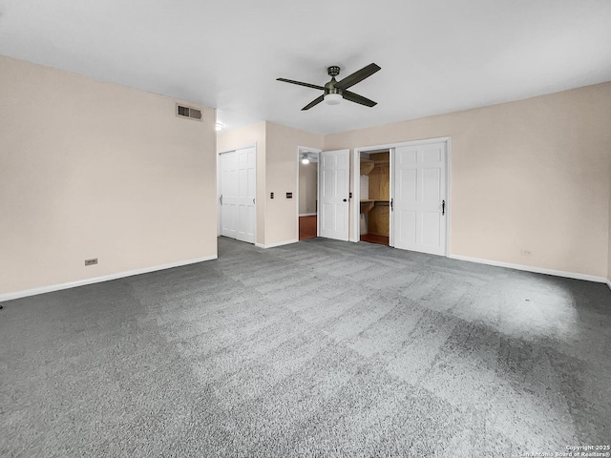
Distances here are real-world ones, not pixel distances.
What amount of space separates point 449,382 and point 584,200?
151 inches

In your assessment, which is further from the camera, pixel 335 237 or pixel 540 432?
pixel 335 237

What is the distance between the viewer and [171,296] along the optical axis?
3127 millimetres

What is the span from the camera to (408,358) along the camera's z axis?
1.95m

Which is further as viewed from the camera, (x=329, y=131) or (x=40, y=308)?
(x=329, y=131)

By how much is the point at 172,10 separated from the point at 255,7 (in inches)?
28.8

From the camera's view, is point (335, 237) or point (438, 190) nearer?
point (438, 190)

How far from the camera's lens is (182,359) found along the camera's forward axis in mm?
1929

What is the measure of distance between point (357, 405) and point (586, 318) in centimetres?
269

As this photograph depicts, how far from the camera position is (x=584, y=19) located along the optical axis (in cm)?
228

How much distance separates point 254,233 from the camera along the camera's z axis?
6.09m

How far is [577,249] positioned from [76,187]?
699 centimetres

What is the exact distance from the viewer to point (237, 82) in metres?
3.68

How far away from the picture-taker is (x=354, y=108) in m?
4.69

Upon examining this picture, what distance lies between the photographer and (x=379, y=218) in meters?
7.53

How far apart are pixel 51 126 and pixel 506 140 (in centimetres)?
650

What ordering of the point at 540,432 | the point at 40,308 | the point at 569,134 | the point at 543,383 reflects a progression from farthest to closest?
1. the point at 569,134
2. the point at 40,308
3. the point at 543,383
4. the point at 540,432

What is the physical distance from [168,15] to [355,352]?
3.29 m

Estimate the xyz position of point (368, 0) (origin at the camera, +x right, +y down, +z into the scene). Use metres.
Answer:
(0.51, -1.84, 2.10)

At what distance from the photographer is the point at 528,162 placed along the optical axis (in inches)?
160

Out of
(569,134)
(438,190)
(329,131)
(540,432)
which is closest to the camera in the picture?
(540,432)

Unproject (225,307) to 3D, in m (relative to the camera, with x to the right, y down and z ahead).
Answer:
(-0.86, 0.85, 2.80)

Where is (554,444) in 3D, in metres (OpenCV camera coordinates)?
(1.22, 1.06, 1.28)
